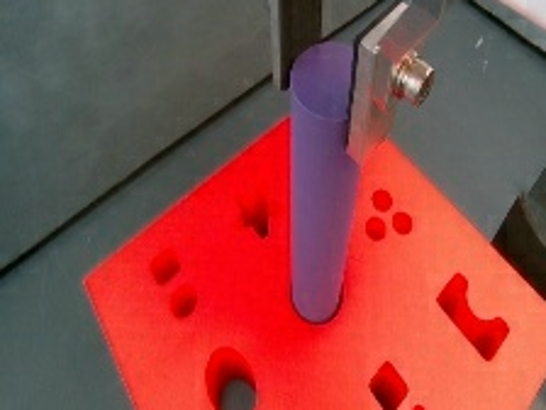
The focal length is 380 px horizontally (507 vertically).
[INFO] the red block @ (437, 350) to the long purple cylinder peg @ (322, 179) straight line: 14cm
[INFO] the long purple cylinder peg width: 3cm
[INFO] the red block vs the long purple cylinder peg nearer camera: the long purple cylinder peg
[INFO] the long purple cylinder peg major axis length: 14cm
